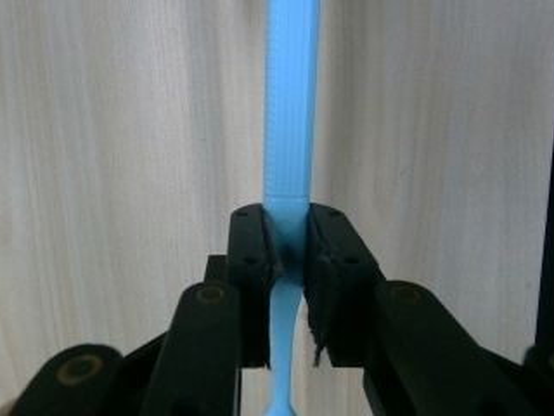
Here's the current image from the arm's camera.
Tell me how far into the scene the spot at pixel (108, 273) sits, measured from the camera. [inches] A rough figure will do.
7 in

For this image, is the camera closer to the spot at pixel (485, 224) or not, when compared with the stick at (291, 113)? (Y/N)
N

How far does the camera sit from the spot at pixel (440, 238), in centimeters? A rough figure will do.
17 cm

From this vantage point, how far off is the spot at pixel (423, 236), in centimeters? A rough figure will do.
17 cm

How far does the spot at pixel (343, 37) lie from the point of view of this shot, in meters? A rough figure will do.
0.15 m

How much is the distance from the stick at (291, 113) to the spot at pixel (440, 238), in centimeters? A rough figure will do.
11 cm

